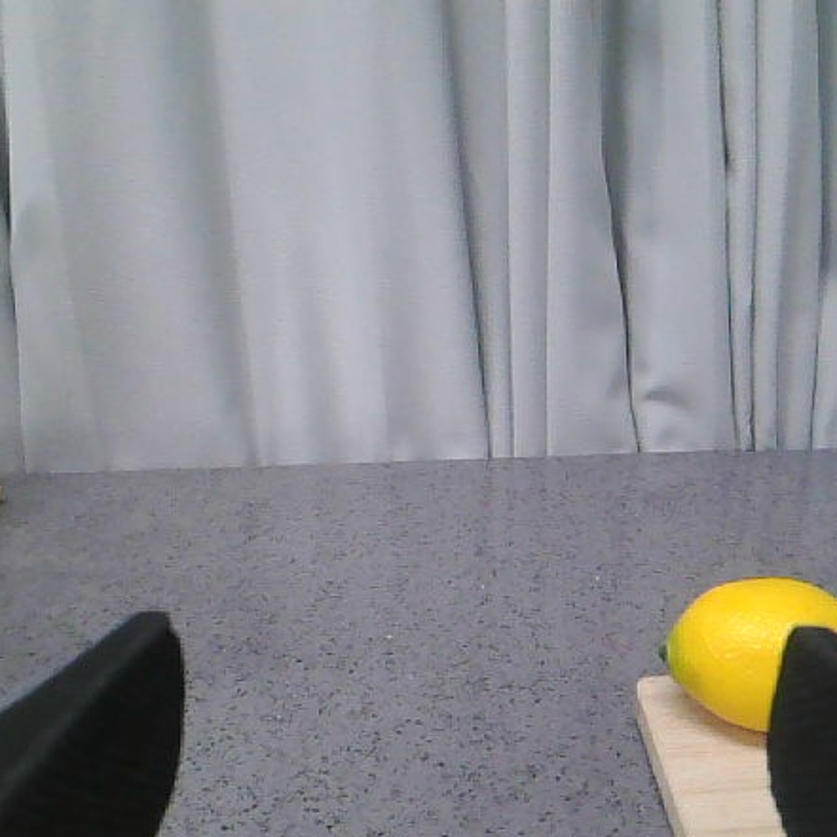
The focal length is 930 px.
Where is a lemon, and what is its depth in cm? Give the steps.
Position in the image: (725, 644)
Edge pixels: (689, 694), (830, 594)
Span in the image = √((830 − 689)² + (694 − 594)²) = 173 px
Real span ≈ 7.6 cm
Distance from the camera = focal length × real span ÷ span in the image = 930 × 7.6 ÷ 173 = 40.9 cm
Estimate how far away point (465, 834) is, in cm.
39.3
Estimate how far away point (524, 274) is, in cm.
71.1
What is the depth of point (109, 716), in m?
0.092
